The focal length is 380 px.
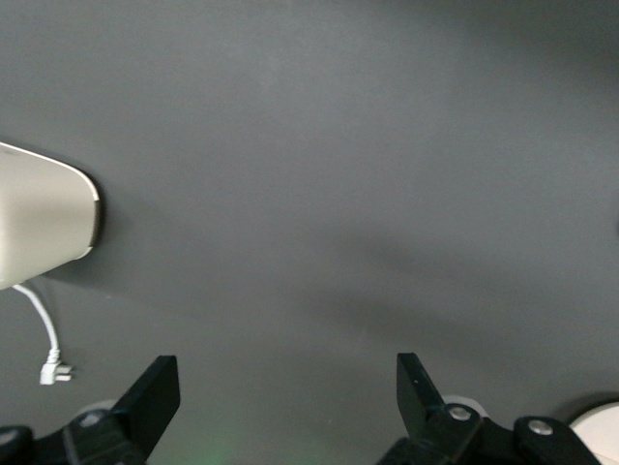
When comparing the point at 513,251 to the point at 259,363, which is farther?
the point at 259,363

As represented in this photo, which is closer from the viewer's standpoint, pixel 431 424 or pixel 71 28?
pixel 431 424

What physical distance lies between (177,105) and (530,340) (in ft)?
1.88

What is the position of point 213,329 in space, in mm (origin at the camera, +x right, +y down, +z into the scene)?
(-150, 140, 564)

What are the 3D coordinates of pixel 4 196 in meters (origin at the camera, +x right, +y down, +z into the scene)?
(-0.311, -0.041, 0.375)

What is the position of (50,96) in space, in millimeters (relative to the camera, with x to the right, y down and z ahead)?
(-347, -186, 493)

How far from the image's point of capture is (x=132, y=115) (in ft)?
1.60

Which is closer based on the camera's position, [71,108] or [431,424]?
[431,424]

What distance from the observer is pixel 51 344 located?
1.968ft

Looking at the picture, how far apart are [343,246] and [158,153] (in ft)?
0.91

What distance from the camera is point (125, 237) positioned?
1.763ft

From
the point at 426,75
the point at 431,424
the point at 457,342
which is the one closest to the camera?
the point at 431,424

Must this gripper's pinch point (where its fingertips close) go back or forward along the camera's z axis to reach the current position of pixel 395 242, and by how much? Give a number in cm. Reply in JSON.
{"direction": "forward", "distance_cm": 33.6}

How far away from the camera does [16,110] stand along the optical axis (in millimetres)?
502

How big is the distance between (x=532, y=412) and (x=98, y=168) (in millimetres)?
715

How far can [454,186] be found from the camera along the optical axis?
1.552 ft

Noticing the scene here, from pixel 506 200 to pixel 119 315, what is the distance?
0.58m

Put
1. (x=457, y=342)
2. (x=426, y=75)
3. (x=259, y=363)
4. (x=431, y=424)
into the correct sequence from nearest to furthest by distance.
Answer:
(x=431, y=424) < (x=426, y=75) < (x=457, y=342) < (x=259, y=363)

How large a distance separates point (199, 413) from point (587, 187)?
0.65 metres

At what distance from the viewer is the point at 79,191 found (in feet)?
1.59

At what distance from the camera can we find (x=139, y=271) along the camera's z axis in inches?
21.65

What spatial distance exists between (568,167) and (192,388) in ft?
2.03

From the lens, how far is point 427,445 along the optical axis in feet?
0.29

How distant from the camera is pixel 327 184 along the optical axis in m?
0.49

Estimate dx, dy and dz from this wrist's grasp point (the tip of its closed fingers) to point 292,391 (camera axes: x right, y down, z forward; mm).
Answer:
(-21, 179, 416)

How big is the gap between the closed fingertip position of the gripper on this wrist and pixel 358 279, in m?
0.36

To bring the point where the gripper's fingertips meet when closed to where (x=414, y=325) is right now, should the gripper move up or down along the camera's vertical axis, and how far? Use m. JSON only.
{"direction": "down", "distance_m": 0.063}
